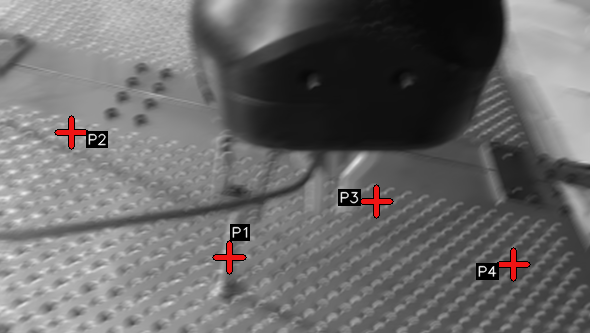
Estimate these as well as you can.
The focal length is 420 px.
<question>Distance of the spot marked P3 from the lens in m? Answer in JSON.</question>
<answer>{"answer_m": 0.450}</answer>
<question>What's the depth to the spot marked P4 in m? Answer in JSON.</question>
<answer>{"answer_m": 0.432}</answer>
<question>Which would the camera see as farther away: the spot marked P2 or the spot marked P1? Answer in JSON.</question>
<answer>{"answer": "spot marked P2"}</answer>
